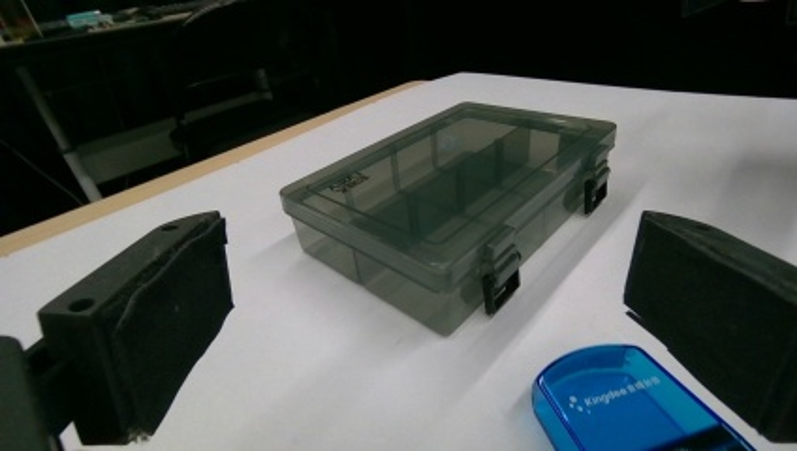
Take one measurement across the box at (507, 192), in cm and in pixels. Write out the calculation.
Physical size ≈ 20.5 cm
Opposite edges: (340, 272), (614, 142)
Apparent size = √((614 - 340)² + (272 - 142)²) = 303 px
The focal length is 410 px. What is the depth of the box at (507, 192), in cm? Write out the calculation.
Distance from the camera = focal length · physical size / apparent size = 410 · 20.5 / 303 = 27.7 cm
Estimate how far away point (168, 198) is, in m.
0.37
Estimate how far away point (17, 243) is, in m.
0.37
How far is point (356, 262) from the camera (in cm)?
23.0
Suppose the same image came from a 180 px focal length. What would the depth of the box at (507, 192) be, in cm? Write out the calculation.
Distance from the camera = focal length · physical size / apparent size = 180 · 20.5 / 303 = 12.2 cm
